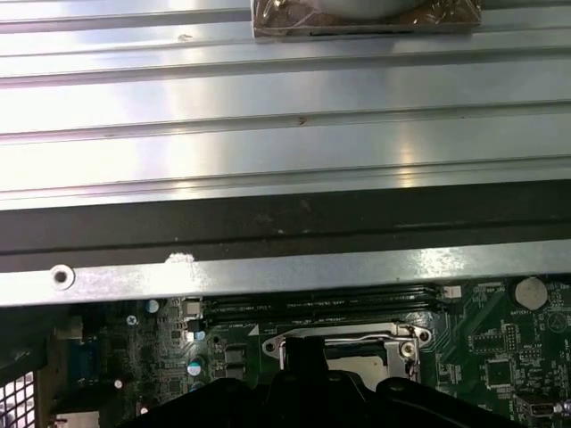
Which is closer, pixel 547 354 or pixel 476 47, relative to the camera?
pixel 547 354

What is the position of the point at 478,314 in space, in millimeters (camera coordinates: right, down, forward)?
(120, 59, 216)

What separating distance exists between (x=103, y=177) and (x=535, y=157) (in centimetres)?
31.0

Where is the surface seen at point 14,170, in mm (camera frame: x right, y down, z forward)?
(-188, -33, 245)

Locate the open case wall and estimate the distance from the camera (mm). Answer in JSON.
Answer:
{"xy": [286, 226], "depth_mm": 67}

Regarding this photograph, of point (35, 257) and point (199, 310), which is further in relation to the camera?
point (199, 310)

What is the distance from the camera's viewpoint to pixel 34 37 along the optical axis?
0.805 feet

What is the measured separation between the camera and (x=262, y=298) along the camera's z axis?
0.699ft

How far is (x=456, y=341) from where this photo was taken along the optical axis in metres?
0.21

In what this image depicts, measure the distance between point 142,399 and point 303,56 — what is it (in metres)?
0.25

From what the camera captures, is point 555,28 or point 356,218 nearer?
point 356,218

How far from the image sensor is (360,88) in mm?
252

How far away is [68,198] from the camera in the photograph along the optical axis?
9.66 inches

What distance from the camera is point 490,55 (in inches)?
10.03

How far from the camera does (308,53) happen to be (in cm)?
25.0

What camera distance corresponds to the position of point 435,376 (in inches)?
8.41

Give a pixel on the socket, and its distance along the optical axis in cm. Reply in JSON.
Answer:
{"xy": [357, 343], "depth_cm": 21.0}

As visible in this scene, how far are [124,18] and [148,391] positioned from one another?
25.0 cm

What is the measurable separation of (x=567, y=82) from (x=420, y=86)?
10.8cm
